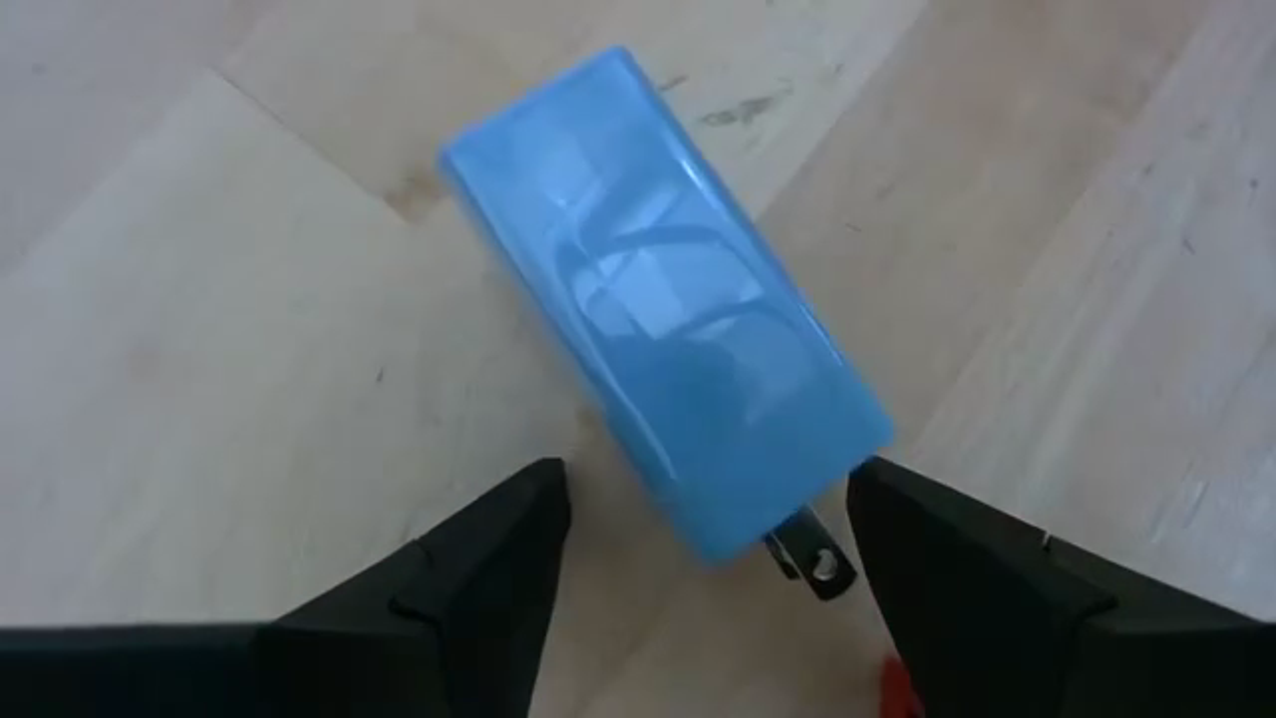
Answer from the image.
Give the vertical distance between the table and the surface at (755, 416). Roughly 2.8 cm.
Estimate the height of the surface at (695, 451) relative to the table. Roughly 2.8 cm.
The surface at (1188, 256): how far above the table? Roughly 0.0 cm.
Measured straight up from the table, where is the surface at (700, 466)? Roughly 2.8 cm.
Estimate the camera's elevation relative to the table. Roughly 10.4 cm.
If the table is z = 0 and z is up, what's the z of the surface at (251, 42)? Roughly 0.0 cm.
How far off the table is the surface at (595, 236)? Roughly 2.9 cm.
